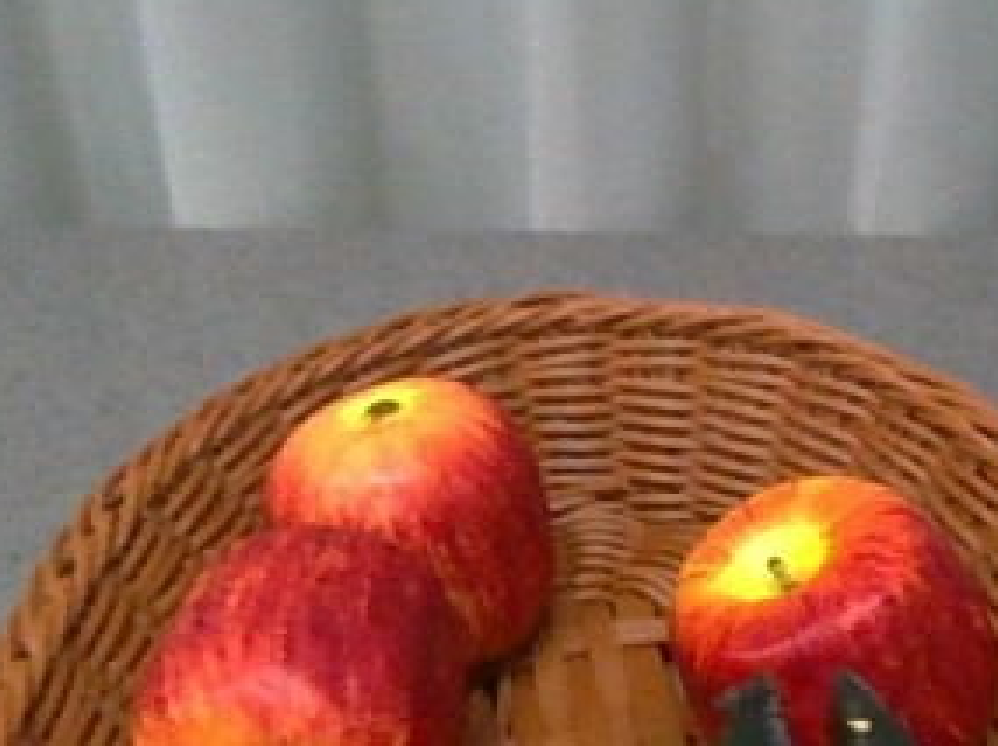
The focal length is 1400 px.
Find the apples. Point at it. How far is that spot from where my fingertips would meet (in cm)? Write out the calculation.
Where the fingertips would meet: at (772, 697), depth ~ 10.2 cm
Apples: at (842, 593), depth ~ 27.5 cm
Forward = object depth - fingertip depth = 27.5 - 10.2 = 17.3 cm
Right of the fingertips ~ 2.9 cm
Down from the fingertips ~ 1.6 cm
Total distance = sqrt(forward**2 + right**2 + down**2) = sqrt(17.3**2 + 2.9**2 + 1.6**2) = 17.6 cm
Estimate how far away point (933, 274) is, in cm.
58.7
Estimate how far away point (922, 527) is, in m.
0.293
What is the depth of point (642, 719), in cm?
34.2
